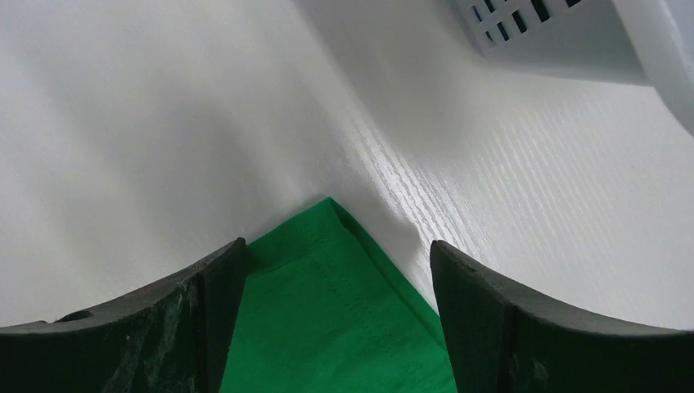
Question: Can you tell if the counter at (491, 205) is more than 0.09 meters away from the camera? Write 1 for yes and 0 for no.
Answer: 1

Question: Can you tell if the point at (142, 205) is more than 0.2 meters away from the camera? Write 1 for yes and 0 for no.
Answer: 0

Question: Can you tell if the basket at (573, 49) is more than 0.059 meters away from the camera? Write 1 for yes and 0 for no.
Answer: 1

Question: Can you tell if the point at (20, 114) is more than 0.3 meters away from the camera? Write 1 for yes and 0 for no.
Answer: 0

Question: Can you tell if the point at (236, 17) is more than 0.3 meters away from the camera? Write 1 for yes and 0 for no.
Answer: 0

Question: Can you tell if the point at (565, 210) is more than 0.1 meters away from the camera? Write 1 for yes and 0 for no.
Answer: 1

